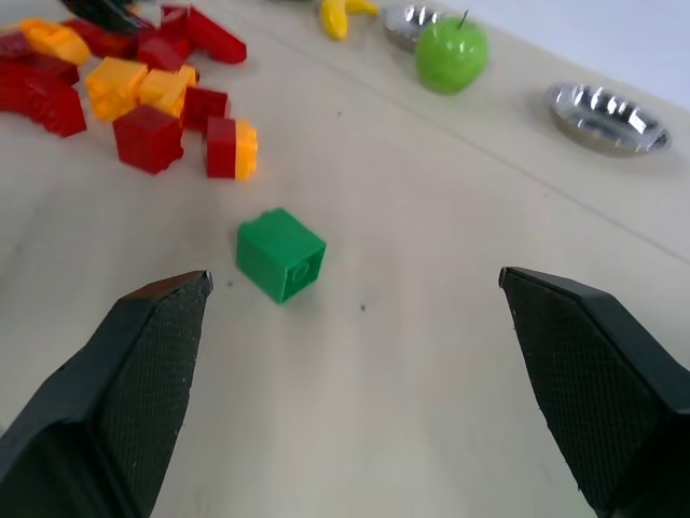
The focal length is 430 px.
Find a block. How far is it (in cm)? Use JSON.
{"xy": [279, 254], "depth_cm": 22.4}
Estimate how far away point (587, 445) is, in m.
0.071
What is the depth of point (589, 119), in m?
0.500
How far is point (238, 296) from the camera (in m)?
0.237
